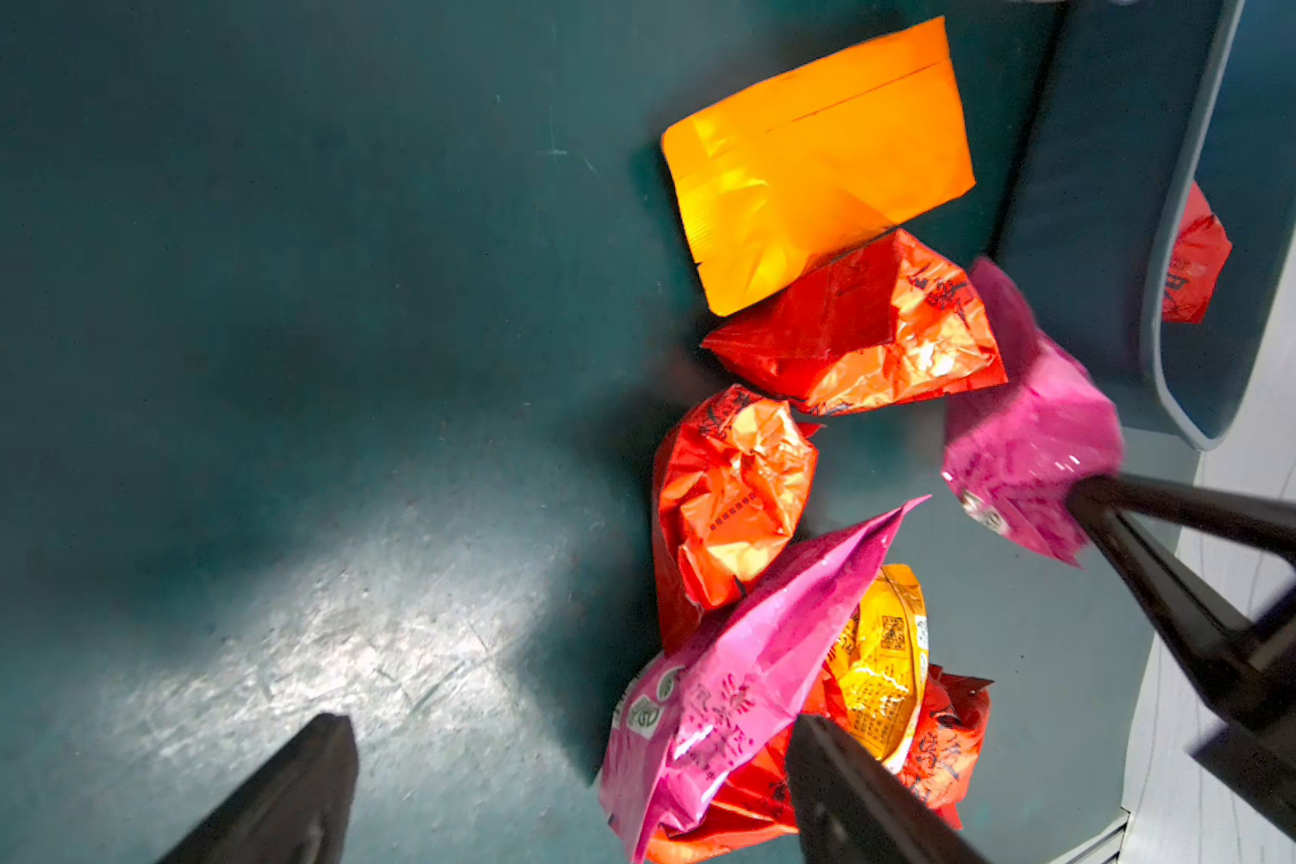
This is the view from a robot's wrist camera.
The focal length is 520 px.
how long is the pink packet located at (714, 698)
(in inches)
~5 inches
